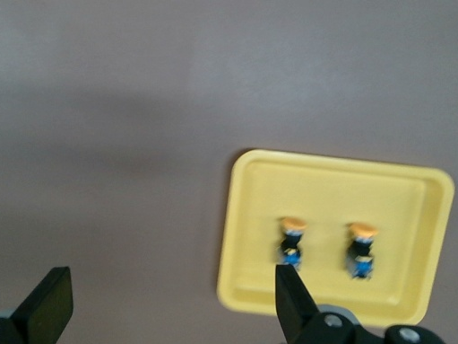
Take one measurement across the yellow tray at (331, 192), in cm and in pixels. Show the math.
Physical size ~ 33.6 cm
Opposite edges: (225, 227), (439, 251)
Size in pixels = sqrt((439 - 225)**2 + (251 - 227)**2) = 215 px
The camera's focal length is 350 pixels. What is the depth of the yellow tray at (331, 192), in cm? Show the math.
Distance = focal length * physical size / size in pixels = 350 * 33.6 / 215 = 54.7 cm
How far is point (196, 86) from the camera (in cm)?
52.9
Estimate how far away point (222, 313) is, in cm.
58.8
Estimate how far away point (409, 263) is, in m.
0.562
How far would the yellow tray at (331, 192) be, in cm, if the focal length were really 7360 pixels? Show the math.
Distance = focal length * physical size / size in pixels = 7360 * 33.6 / 215 = 1150.2 cm
